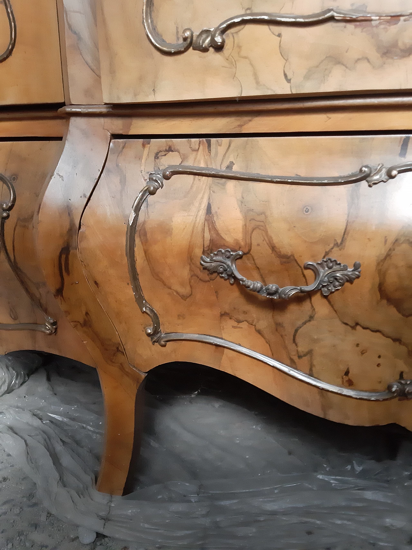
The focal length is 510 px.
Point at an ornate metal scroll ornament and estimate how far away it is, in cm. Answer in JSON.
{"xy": [320, 269], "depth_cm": 47.0}
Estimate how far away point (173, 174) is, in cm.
50.5
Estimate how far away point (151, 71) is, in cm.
47.7
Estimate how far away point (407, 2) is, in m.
0.404
